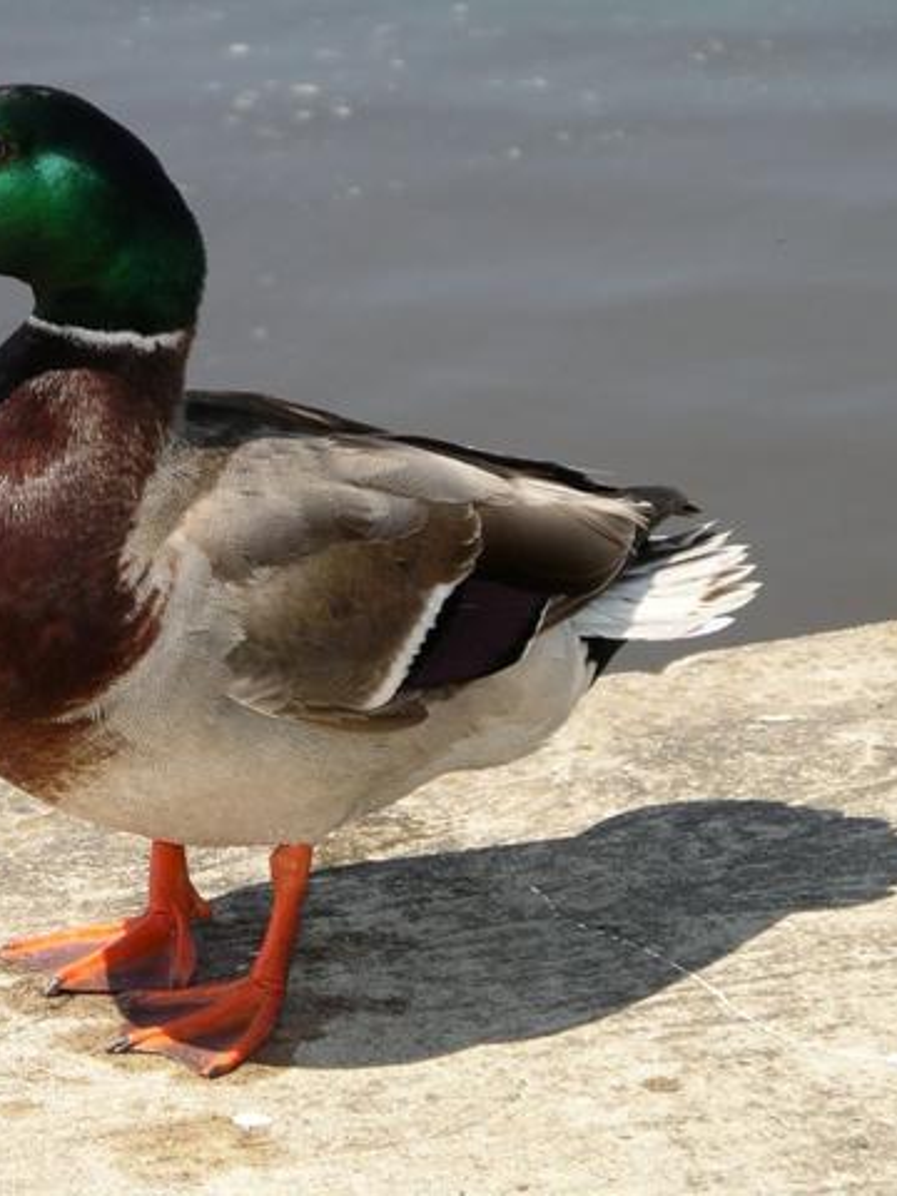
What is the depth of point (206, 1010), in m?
1.855
